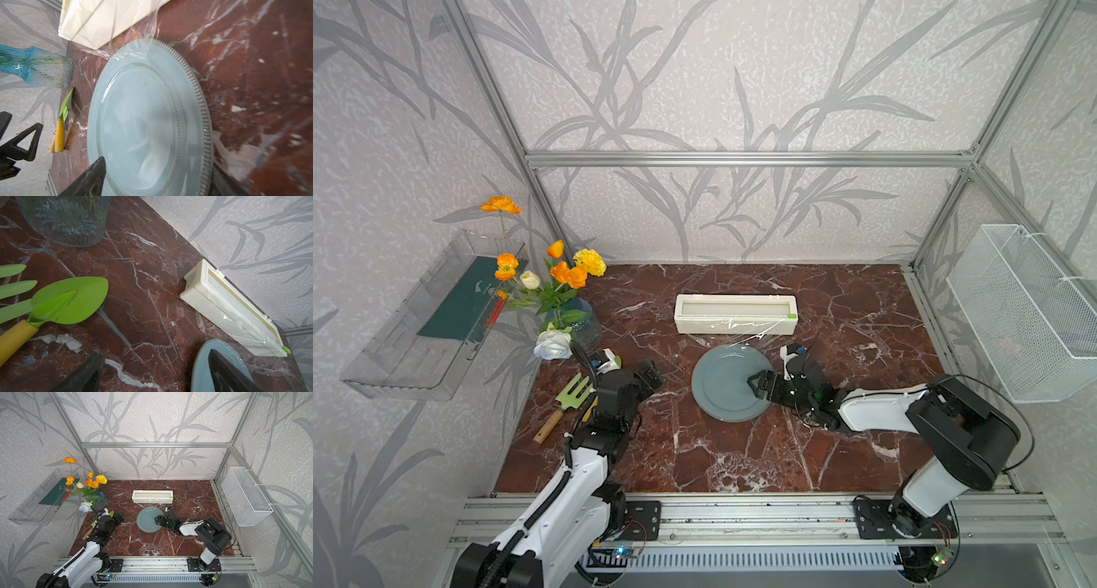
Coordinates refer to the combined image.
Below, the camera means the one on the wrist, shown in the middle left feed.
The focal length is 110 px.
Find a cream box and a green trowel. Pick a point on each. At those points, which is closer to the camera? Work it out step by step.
Cream box: at (203, 290), depth ≈ 24.4 cm
Green trowel: at (70, 301), depth ≈ 14.2 cm
Comparison: 14.2 < 24.4
Closer: green trowel
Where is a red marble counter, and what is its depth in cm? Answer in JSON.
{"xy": [135, 297], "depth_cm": 22.5}
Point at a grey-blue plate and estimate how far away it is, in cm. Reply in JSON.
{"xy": [201, 367], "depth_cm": 21.9}
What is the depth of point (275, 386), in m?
0.361
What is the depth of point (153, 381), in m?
0.179
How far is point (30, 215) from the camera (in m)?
0.156
